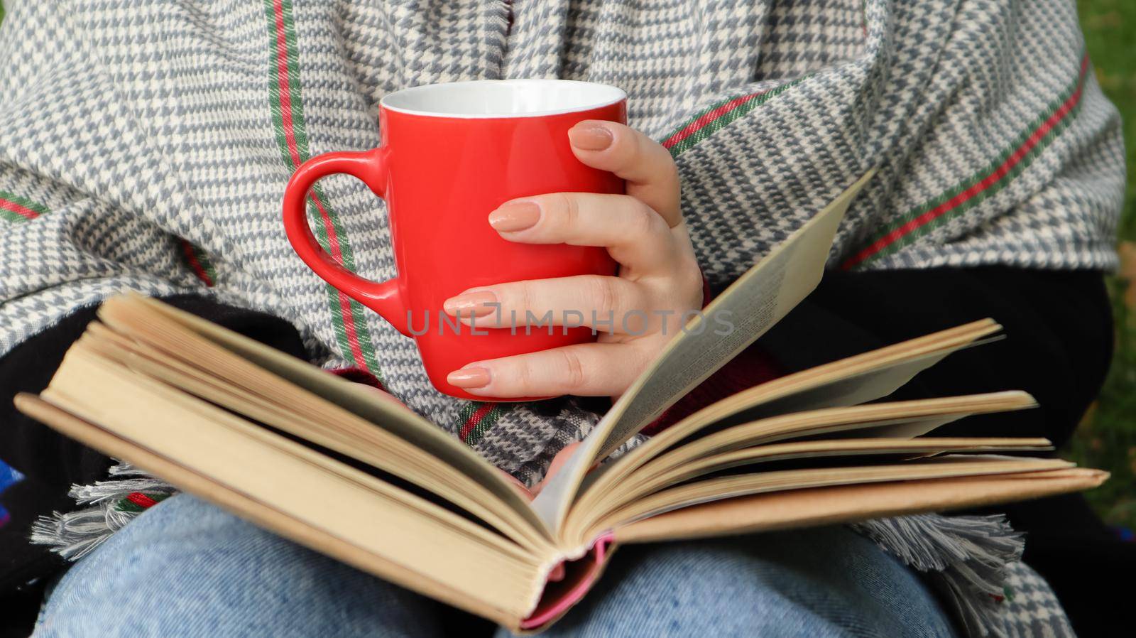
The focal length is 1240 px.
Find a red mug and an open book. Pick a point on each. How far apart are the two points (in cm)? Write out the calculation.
Red mug: pixel (454, 206), depth ≈ 40.5 cm
Open book: pixel (574, 526), depth ≈ 32.7 cm
Difference in the image plane ≈ 9.9 cm
Depth difference = 40.5 − 32.7 = 7.8 cm
Distance = √(difference in the image plane² + depth difference²) = √(9.9² + 7.8²) = 12.6 cm
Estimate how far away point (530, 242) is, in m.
0.408
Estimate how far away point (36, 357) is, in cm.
48.4
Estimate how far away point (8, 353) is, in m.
0.489
